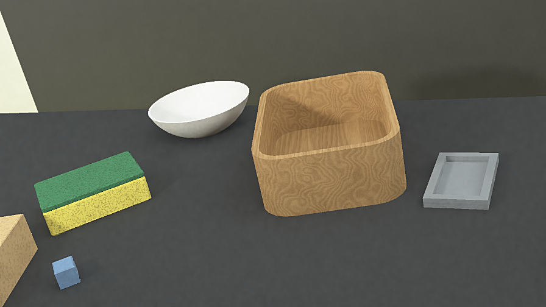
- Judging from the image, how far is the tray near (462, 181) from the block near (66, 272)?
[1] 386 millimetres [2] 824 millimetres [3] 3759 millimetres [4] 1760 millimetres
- 1
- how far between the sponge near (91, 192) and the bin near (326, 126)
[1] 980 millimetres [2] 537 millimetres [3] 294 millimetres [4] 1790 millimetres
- 3
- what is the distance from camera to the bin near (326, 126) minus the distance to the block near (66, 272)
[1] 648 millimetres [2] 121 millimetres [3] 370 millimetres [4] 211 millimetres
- 4
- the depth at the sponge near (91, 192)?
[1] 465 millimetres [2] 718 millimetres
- 2
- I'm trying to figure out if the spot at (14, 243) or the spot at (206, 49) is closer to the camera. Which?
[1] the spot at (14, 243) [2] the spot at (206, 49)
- 1
